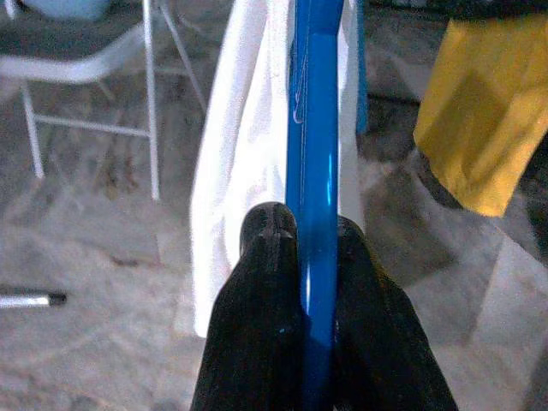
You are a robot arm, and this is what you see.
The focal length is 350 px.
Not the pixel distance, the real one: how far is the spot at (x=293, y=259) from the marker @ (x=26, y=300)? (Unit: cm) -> 92.3 cm
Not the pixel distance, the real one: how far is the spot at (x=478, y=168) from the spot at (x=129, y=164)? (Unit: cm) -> 97.2 cm
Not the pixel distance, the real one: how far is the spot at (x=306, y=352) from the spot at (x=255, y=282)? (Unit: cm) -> 1.5 cm
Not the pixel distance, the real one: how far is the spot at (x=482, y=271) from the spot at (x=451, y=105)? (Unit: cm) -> 41.5 cm
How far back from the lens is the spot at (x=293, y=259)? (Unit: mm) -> 70 mm
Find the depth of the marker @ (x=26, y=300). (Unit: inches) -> 30.4 in
